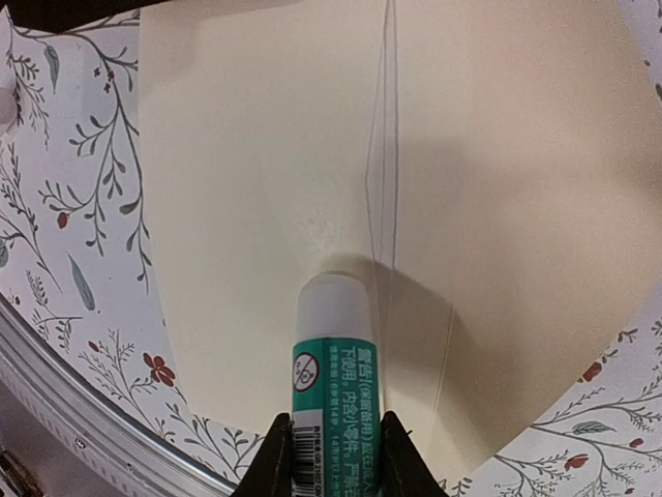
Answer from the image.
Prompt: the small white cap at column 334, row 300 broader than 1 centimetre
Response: Yes.

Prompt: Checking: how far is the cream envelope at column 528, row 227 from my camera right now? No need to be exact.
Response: 9 centimetres.

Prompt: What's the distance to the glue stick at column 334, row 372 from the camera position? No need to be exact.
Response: 8 centimetres.

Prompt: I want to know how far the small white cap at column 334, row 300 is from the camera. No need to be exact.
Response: 9 centimetres.

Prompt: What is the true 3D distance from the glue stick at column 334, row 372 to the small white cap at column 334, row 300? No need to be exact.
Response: 2 centimetres.

